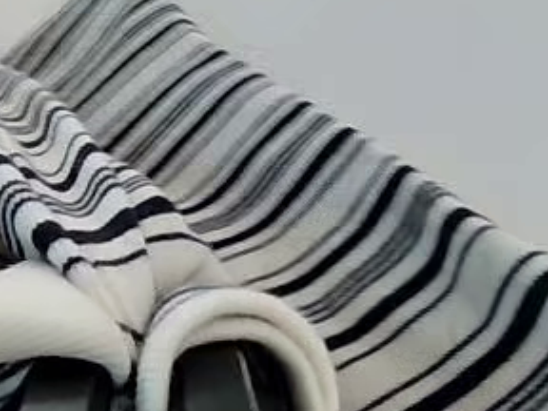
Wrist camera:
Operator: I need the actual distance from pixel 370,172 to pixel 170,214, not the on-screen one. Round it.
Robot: 7 cm.
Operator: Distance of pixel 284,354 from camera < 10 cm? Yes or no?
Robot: Yes.
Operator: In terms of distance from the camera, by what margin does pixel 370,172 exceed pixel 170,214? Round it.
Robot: 6 cm.
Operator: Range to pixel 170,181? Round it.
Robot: 18 cm.
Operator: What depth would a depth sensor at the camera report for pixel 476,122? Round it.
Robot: 17 cm.
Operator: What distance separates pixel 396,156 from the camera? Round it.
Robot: 17 cm.
